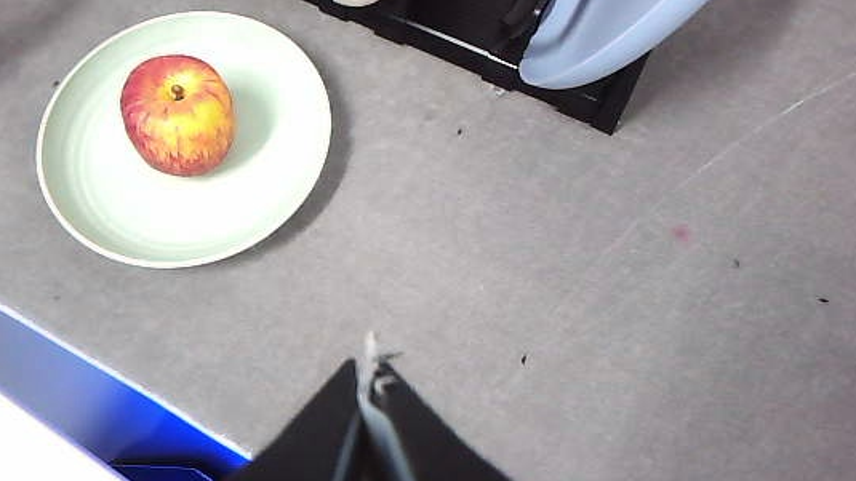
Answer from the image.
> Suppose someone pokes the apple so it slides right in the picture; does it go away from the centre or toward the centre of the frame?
Toward the centre
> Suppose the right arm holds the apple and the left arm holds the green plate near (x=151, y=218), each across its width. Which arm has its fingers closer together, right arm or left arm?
Right arm
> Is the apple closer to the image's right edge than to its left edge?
No
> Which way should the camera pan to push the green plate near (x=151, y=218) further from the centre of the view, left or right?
Right
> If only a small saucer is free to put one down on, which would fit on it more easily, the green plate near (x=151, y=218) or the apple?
The apple
